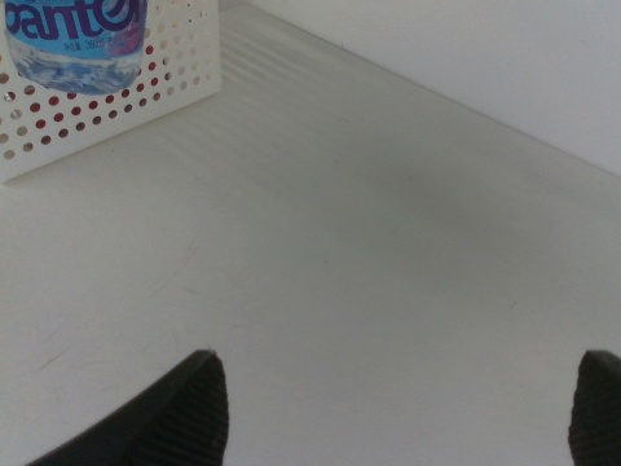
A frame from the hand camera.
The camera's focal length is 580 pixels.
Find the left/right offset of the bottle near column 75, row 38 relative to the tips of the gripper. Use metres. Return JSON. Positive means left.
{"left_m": 0.201}
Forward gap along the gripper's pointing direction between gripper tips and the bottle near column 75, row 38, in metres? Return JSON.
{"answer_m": 0.302}
